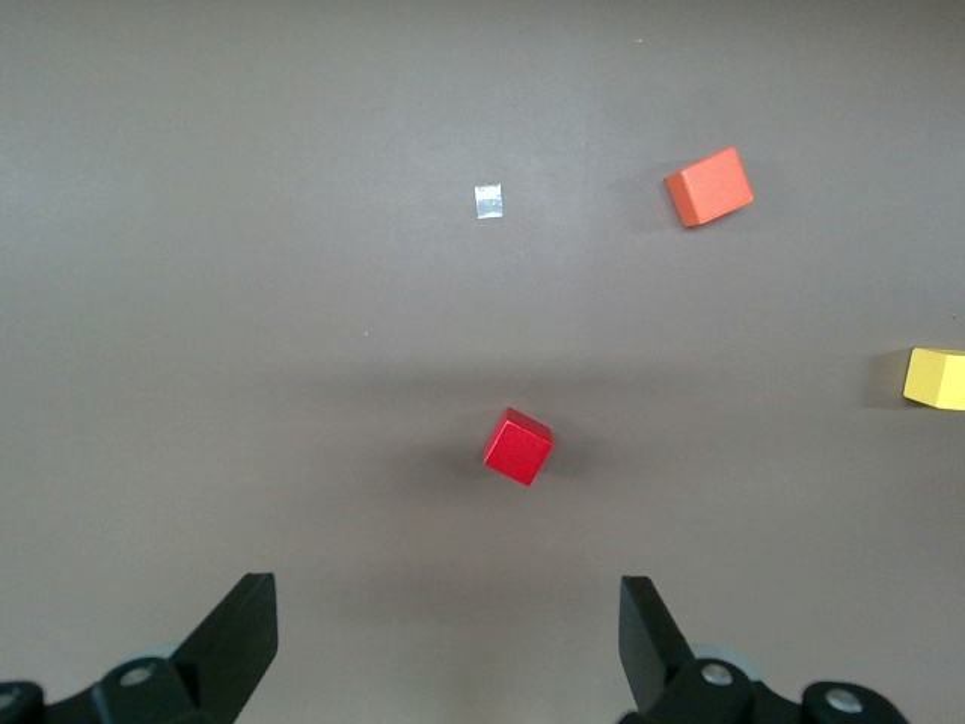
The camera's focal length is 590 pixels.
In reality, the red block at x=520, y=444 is 5 centimeters wide.
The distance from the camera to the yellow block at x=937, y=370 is 53 centimeters.
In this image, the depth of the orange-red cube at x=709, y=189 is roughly 49 centimeters.
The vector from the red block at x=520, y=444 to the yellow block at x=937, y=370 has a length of 38 centimeters.
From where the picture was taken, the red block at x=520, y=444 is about 55 centimeters away.
